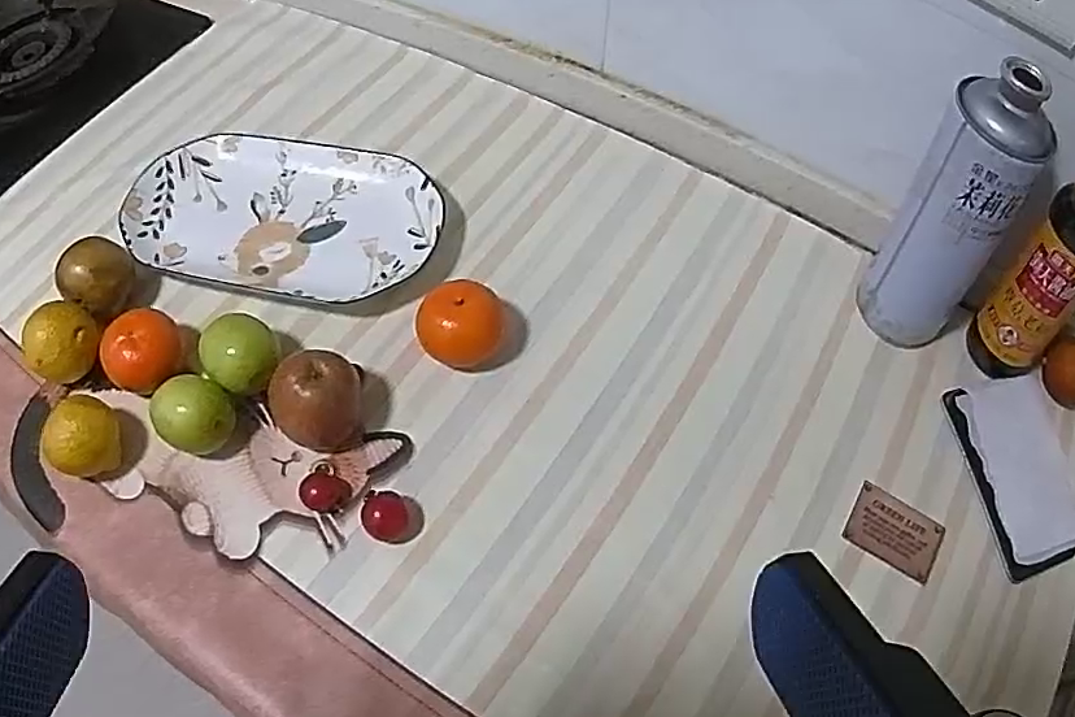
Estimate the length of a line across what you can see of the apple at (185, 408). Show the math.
True size ≈ 5.9 cm
Edges: (157, 390), (228, 437)
Size in the image = √((228 − 157)² + (437 − 390)²) = 85 px
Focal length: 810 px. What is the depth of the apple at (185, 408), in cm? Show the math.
Distance from the camera = focal length × true size / size in the image = 810 × 5.9 / 85 = 56.2 cm
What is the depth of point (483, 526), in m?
0.51
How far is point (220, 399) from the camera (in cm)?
53.2
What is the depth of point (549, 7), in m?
0.67
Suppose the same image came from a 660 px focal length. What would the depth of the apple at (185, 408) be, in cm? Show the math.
Distance from the camera = focal length × true size / size in the image = 660 × 5.9 / 85 = 45.8 cm
